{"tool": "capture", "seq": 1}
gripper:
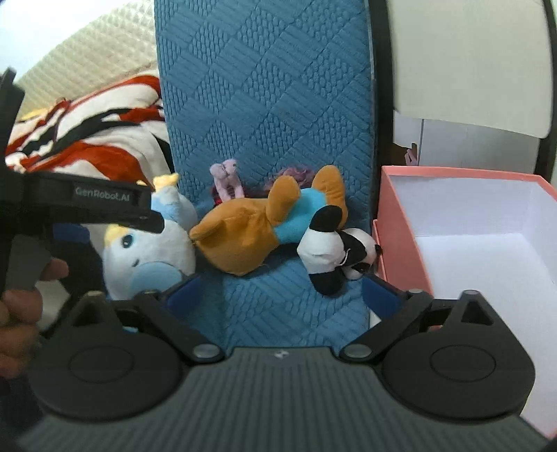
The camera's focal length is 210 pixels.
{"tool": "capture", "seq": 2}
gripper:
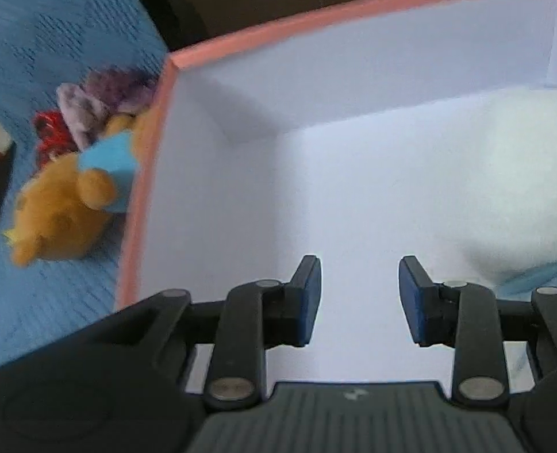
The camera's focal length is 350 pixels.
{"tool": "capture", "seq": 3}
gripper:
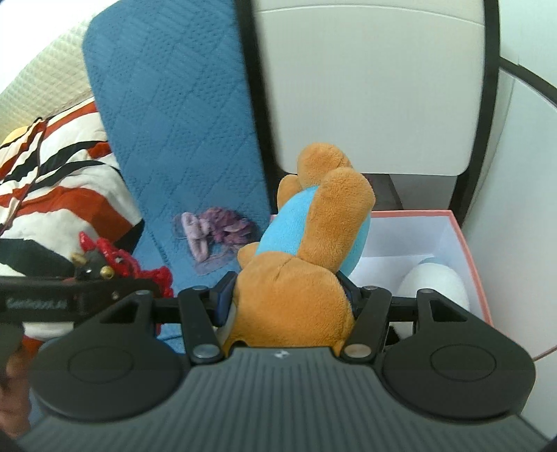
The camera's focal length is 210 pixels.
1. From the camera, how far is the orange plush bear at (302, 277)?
100 millimeters.
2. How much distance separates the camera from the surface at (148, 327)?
68 millimeters.
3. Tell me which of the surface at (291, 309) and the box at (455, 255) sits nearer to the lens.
The surface at (291, 309).
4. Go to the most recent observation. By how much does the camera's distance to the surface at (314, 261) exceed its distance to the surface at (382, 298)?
24 millimeters.
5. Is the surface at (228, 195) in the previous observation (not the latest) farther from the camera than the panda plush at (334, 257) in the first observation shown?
Yep.
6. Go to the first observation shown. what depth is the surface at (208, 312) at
226 millimeters.
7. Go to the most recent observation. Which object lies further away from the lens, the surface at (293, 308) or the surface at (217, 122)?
The surface at (217, 122).
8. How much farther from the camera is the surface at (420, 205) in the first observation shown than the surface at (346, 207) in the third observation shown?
123 millimeters.
